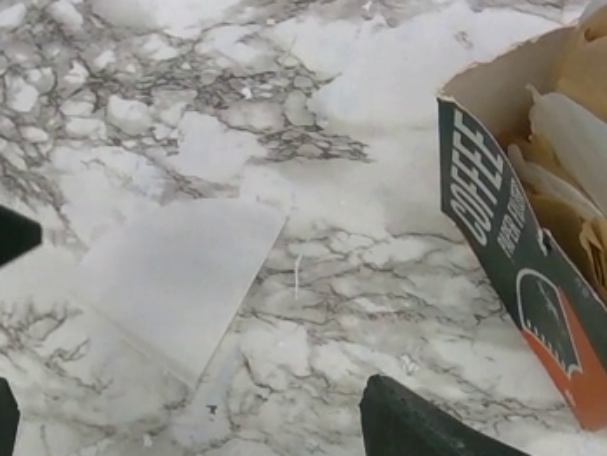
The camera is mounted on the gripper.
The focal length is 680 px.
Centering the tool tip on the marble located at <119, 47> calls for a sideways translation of 5.5 cm to the left.
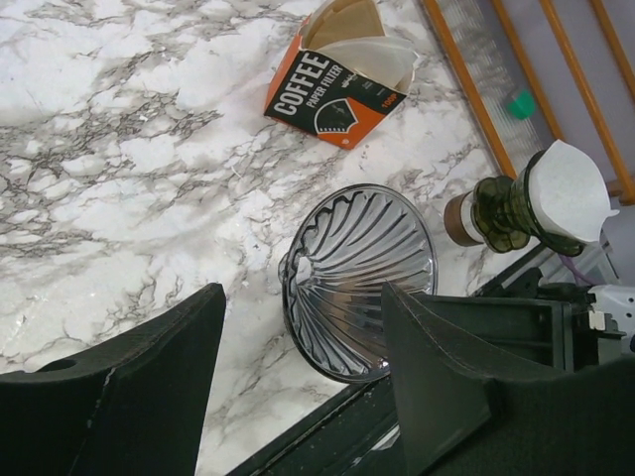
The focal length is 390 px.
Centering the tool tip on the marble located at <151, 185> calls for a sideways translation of 18.4 cm to the left.
